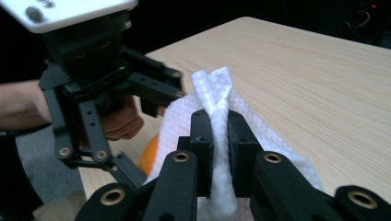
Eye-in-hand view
**Is the white tissue near 217,92 farther from the camera than the surface at 362,173, or is it the other way around?**
surface at 362,173

**What's the depth of the surface at 245,54 in this frame? [cm] Roughly is fine. Number only.**
47

**does the surface at 258,152 exceed 3 centimeters in distance from the camera
Answer yes or no.**
Yes

**How far does the camera sit from the surface at 277,102? [cm] Roughly is fine. Number only.**
33

**What's the depth of the surface at 133,53 in this frame? [cm] Roughly is fine. Number only.**
17

**Which one's nearer, the surface at 245,26 or the surface at 337,131?**
surface at 337,131

